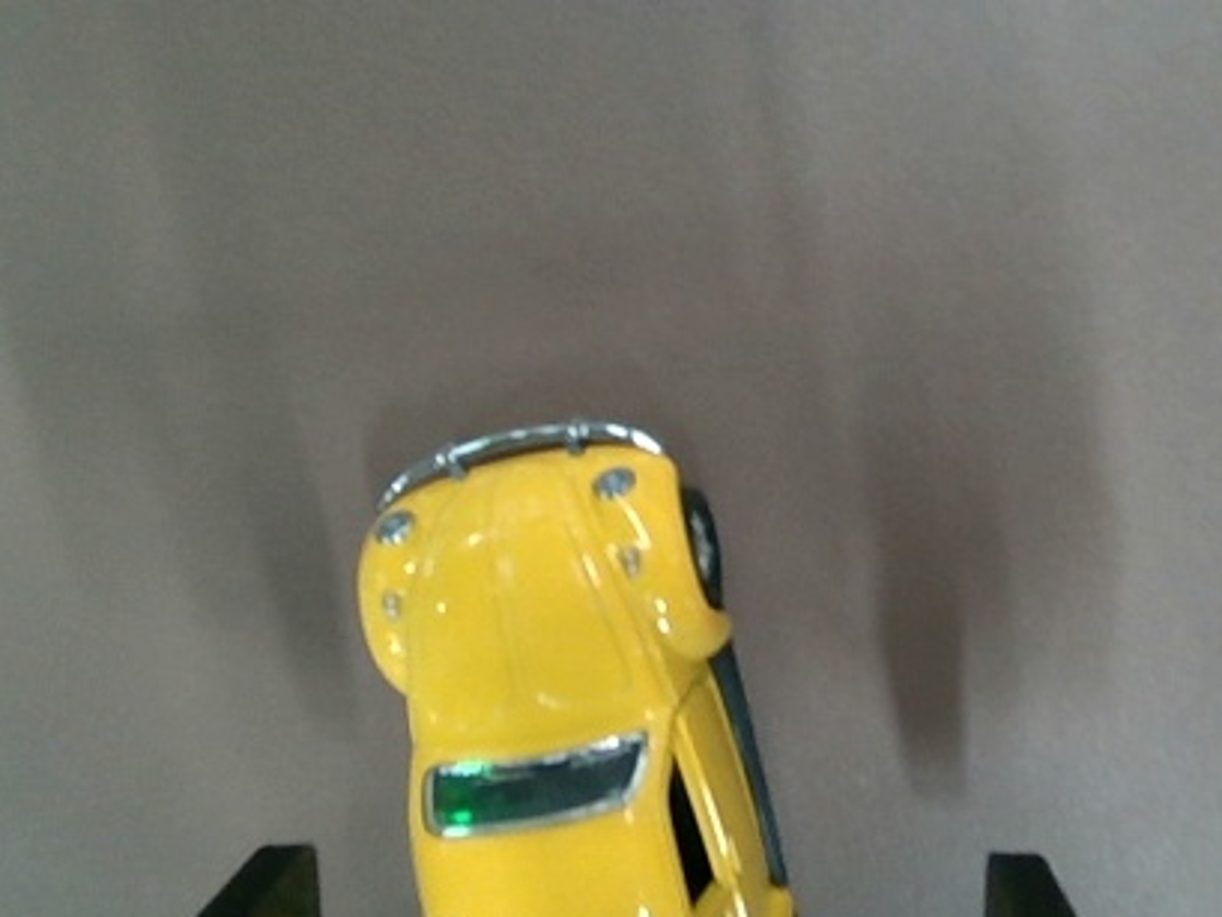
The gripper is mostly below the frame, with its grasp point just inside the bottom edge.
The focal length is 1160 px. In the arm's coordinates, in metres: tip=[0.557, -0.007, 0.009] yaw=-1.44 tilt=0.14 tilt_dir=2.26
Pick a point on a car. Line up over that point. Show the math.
Car: pixel (608, 909)
Going straight down, the gripper lands at: (663, 879)
Error right in the image ≈ -0.001 m
Error up in the image ≈ 0.013 m (measured parallel to the ground, though from here the point appears below the landing spot)
Image right, in the arm's axes = (cos(yaw), sin(yaw)) = (cos(-1.44), sin(-1.44)) = (0.130, -0.991)
Image up, in the arm's axes = (-sin(yaw), cos(yaw)) = (0.991, 0.130)
Move = error right × image right + error up × image up = -0.001 × (0.130, -0.991) + 0.013 × (0.991, 0.130) = (0.013, 0.003) m
Goal = tip + move = (0.557, -0.007) + (0.013, 0.003) = (0.570, -0.004) m
Length of the move = √(0.013² + 0.003²) = 0.013 m
Lined up to begin with (within 0.02 m)? 0.013 < 0.02, so yes
